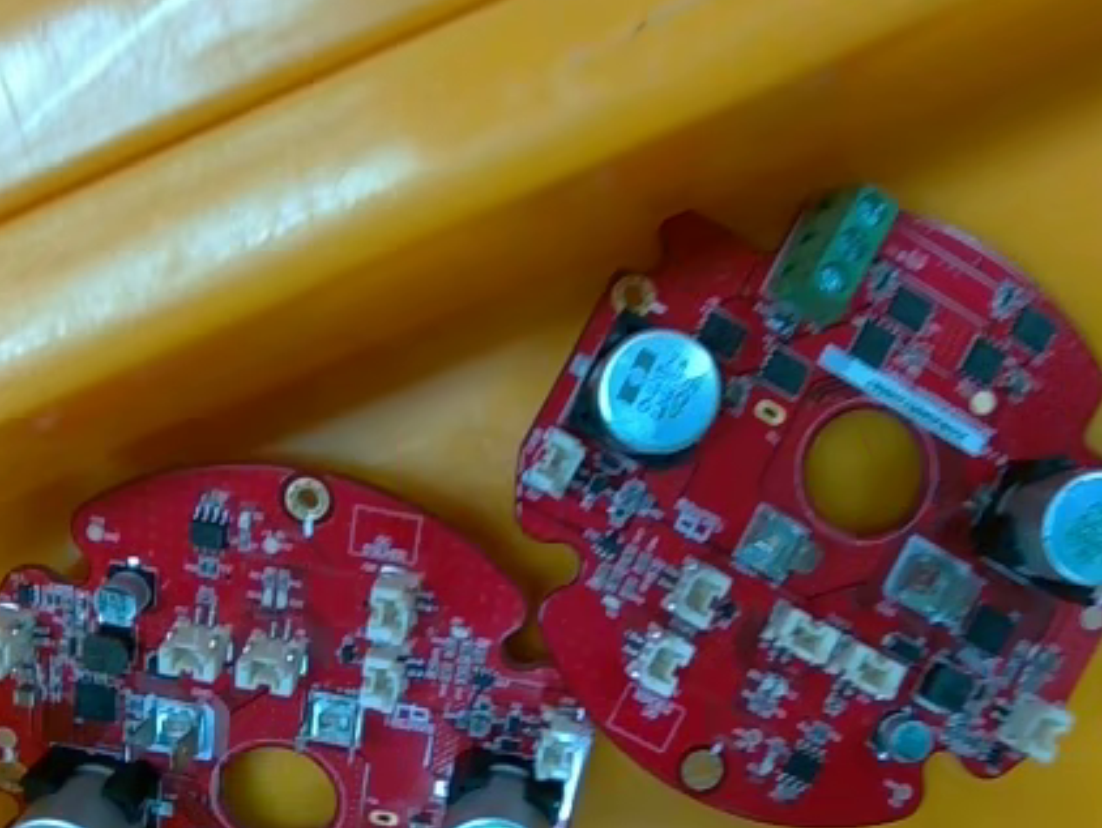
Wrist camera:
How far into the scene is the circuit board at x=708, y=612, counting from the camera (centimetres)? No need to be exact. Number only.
14
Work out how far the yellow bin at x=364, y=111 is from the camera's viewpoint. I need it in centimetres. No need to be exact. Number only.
9
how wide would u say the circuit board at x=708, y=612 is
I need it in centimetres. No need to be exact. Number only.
9
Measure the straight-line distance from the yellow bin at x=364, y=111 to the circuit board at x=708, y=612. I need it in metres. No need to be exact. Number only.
0.08
